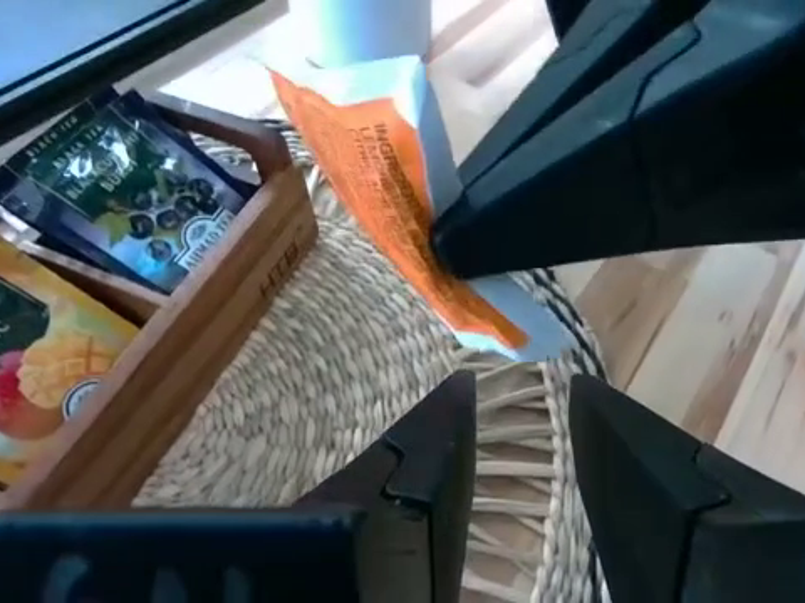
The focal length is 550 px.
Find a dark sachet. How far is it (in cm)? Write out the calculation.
Location: (113, 183)
Edge pixels: (72, 248), (169, 126)
Size in the image = √((169 - 72)² + (248 - 126)²) = 156 px
Actual size ≈ 6.3 cm
Distance = focal length × actual size / size in the image = 550 × 6.3 / 156 = 22.2 cm
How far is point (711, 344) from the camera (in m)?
0.27
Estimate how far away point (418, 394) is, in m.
0.24
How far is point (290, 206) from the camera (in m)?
0.25
